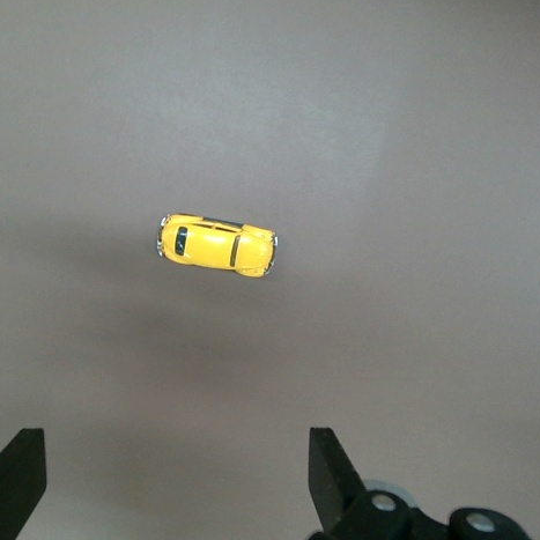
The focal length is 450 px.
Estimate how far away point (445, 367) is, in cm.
45.1
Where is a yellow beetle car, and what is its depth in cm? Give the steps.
Location: (189, 239)
Edges: (157, 233), (273, 255)
Size in the image = √((273 − 157)² + (255 − 233)²) = 118 px
Real size ≈ 10.8 cm
Distance from the camera = focal length × real size ÷ size in the image = 450 × 10.8 ÷ 118 = 41.2 cm
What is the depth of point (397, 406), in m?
0.460
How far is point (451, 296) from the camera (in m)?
0.436
